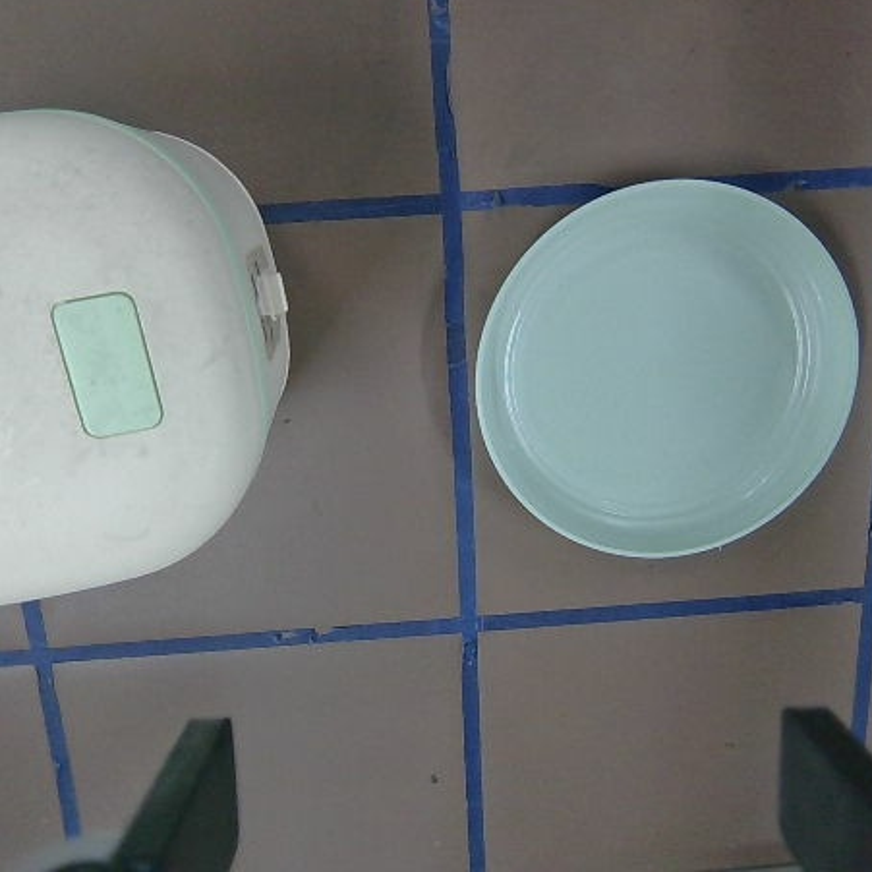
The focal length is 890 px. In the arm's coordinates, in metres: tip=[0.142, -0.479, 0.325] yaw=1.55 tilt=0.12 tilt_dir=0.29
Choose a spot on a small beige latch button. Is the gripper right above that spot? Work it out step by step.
Small beige latch button: at (269, 287)
Spot straight below the gripper: (436, 390)
Offset right in the image ≈ -0.071 m
Offset up in the image ≈ 0.064 m
Image right, in the arm's axes = (cos(yaw), sin(yaw)) = (cos(1.55), sin(1.55)) = (0.021, 1.000)
Image up, in the arm's axes = (-sin(yaw), cos(yaw)) = (-1.000, 0.021)
Move = offset right × image right + offset up × image up = -0.071 × (0.021, 1.000) + 0.064 × (-1.000, 0.021) = (-0.065, -0.070) m
Target = tip + move = (0.142, -0.479) + (-0.065, -0.070) = (0.077, -0.549) m
Length of the move = √((-0.065)² + (-0.070)²) = 0.096 m
Lined up (within 0.02 m)? 0.096 ≥ 0.02, so no
